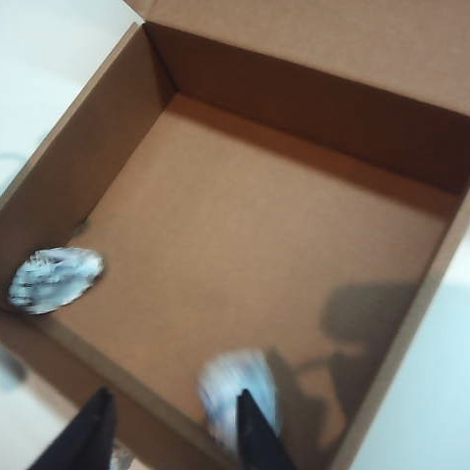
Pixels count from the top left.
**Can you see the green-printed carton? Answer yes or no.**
No.

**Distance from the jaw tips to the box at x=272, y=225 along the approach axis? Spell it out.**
Sixteen centimetres.

